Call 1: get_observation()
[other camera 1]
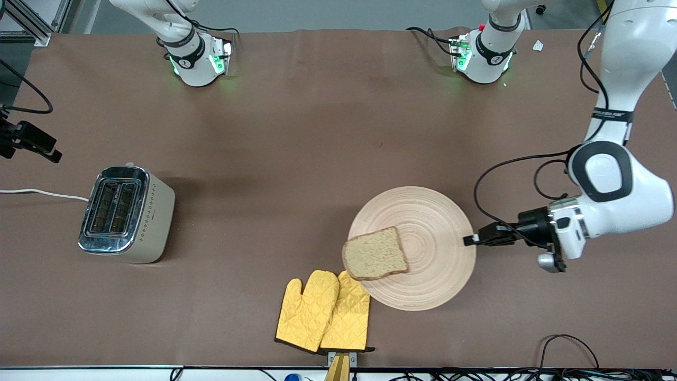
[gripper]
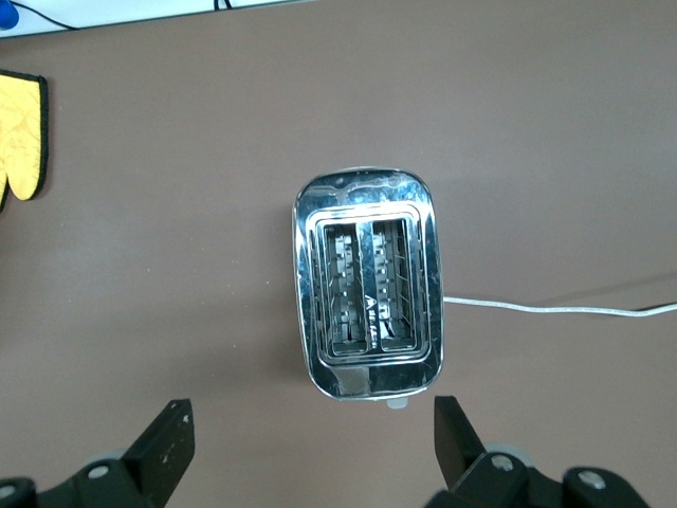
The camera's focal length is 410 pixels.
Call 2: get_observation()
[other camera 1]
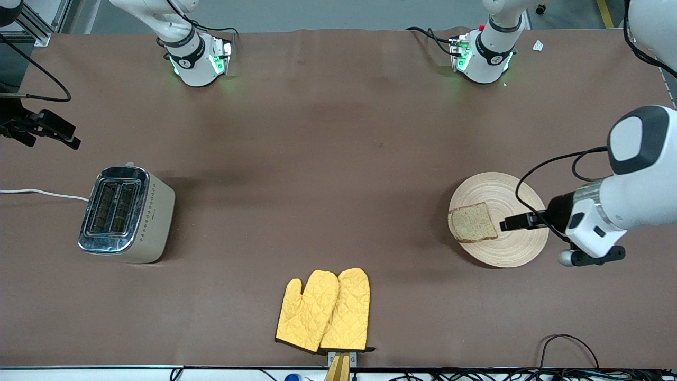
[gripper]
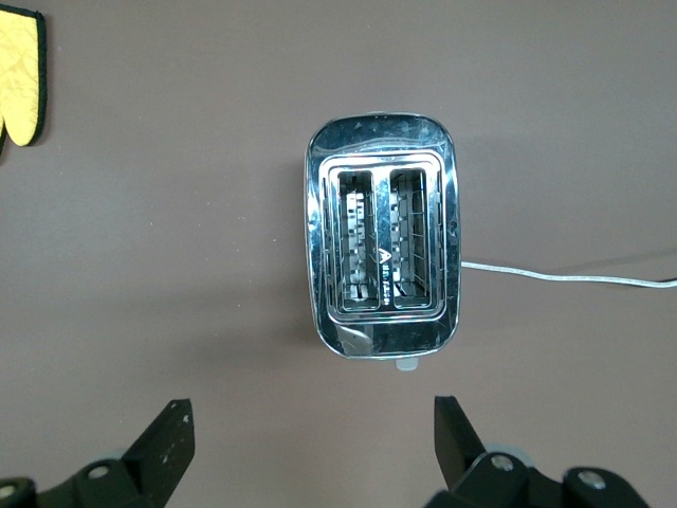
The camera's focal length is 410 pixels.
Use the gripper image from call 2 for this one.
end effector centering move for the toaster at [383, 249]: 56mm right, 37mm up.
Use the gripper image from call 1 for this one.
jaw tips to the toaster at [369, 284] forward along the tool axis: 273mm.
